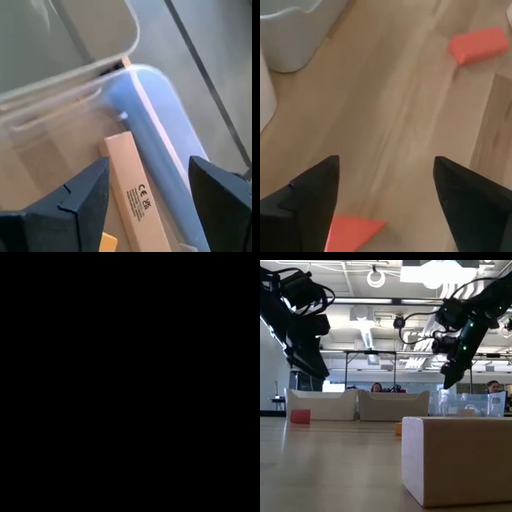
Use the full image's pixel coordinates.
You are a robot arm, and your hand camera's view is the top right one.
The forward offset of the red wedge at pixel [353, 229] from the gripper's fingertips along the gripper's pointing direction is 1.0 inches.
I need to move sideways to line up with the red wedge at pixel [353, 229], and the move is 0.9 inches left.
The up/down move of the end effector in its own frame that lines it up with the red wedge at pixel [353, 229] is 2.5 inches down.
